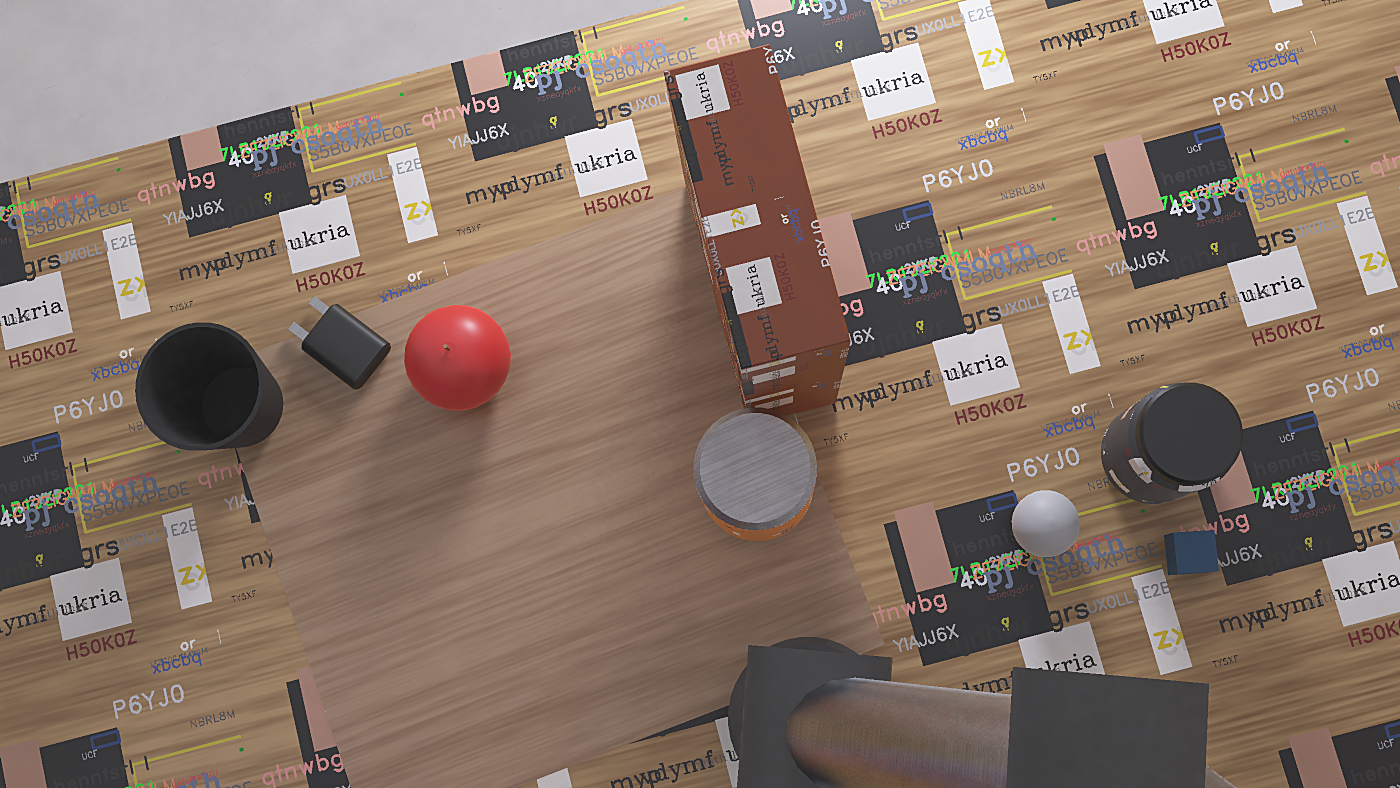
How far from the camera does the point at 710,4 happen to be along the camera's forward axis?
1161 mm

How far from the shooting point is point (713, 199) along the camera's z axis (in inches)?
35.67

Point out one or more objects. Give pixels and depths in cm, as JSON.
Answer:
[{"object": "ball", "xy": [1045, 523], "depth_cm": 105.5}, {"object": "cup", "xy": [207, 390], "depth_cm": 113.1}]

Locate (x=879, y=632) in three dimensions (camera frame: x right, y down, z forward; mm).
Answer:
(117, 155, 1091)

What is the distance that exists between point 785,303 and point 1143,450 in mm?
250

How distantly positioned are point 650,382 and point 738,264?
0.237 m

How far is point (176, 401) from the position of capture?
1095mm

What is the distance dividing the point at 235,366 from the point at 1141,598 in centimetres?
61.9

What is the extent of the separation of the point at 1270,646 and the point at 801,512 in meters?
0.322

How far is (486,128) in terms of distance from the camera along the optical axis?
1.155 m

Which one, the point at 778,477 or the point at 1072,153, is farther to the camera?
the point at 1072,153

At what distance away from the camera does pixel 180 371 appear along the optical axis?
109.3cm

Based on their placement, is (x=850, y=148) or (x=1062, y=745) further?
(x=850, y=148)

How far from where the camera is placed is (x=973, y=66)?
3.759 ft

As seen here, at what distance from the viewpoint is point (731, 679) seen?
109.0cm

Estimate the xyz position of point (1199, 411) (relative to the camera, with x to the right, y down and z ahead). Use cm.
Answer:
(29.5, 1.0, 99.1)

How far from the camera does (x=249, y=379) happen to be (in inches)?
44.52

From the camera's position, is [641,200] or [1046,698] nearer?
[1046,698]
